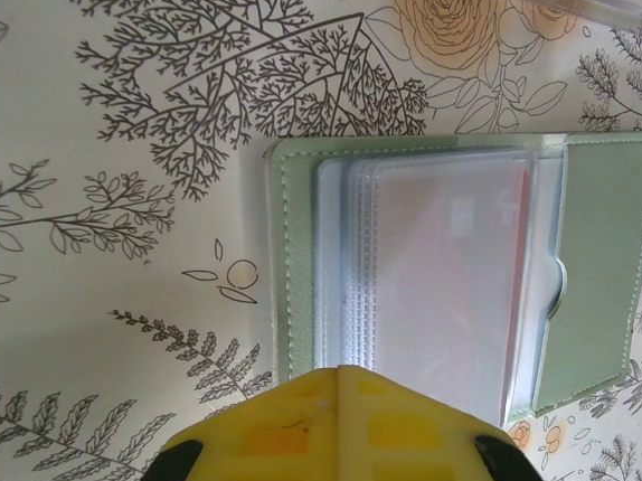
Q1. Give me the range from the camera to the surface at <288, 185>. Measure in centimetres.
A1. Maybe 9.6 centimetres.

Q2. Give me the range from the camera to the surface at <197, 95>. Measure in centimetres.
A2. Maybe 9.0 centimetres.

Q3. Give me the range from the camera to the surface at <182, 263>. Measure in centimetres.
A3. Maybe 9.6 centimetres.

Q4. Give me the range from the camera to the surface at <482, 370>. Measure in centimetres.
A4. Maybe 13.1 centimetres.

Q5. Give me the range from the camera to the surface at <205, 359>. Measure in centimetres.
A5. Maybe 10.4 centimetres.

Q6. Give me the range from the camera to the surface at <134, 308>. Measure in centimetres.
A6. Maybe 9.4 centimetres.

